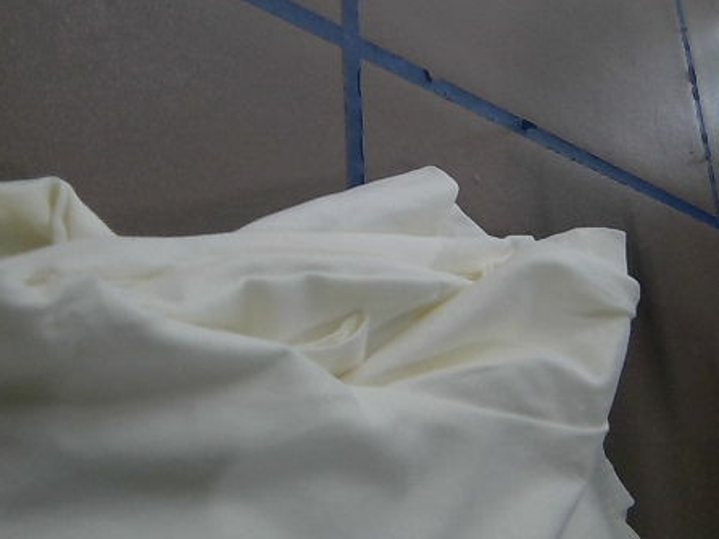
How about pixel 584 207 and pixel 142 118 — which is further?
pixel 584 207

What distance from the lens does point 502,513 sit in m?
0.26

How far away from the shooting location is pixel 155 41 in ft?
0.79

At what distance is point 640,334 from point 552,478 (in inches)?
7.42

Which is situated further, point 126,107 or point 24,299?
point 126,107

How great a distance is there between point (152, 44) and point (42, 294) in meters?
0.10

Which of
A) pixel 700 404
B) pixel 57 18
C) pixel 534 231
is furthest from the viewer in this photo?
pixel 700 404

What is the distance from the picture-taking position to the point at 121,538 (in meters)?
0.19

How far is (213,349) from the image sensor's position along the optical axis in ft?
0.64

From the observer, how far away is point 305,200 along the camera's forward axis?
0.888ft

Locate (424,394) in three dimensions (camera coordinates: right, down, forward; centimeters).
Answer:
(2.2, 4.1, 24.9)

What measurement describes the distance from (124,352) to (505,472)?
143 millimetres

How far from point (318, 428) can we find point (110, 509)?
58 mm

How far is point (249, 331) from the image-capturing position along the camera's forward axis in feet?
0.71

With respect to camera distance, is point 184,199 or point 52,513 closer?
point 52,513

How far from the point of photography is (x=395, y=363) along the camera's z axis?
25.3 cm

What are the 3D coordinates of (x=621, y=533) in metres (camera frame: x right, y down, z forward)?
(0.111, 0.112, 0.321)

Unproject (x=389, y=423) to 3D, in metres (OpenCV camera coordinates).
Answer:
(0.009, 0.047, 0.233)

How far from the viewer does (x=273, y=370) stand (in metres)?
0.21

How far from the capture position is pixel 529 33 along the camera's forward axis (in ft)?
1.39

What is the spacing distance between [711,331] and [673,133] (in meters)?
0.15

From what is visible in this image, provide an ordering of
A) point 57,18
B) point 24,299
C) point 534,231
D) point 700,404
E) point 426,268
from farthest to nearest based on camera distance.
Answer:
point 700,404
point 534,231
point 426,268
point 57,18
point 24,299

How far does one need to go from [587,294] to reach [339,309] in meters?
0.11
